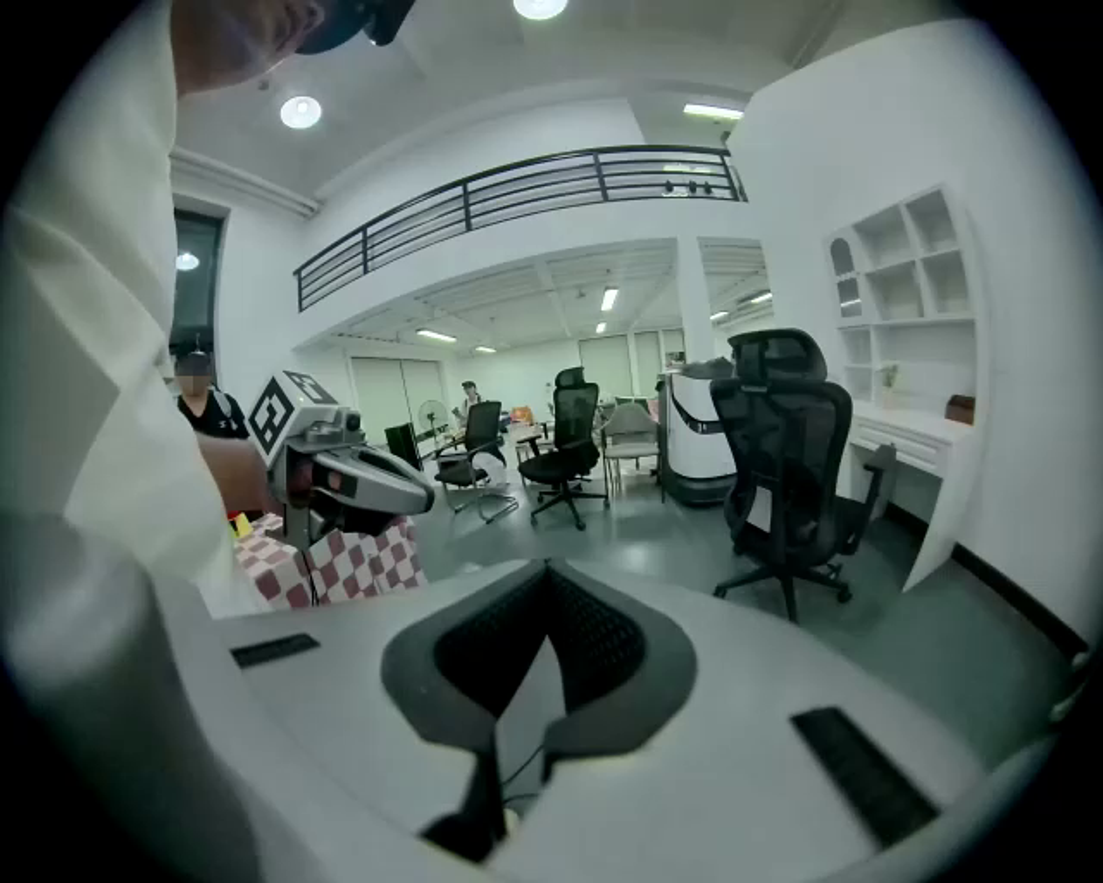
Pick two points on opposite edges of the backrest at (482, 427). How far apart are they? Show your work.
Real size ≈ 39.0 cm
Endpoints: (481, 443), (484, 401)
Size in pixels = sqrt((484 - 481)^2 + (443 - 401)^2) = 42 px
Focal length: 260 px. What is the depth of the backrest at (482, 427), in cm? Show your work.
Distance = focal length * real size / size in pixels = 260 * 39.0 / 42 = 241.4 cm
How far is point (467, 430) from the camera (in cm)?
247.8
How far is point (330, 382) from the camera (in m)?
3.827
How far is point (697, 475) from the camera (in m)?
1.787
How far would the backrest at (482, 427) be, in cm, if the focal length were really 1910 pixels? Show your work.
Distance = focal length * real size / size in pixels = 1910 * 39.0 / 42 = 1773.6 cm
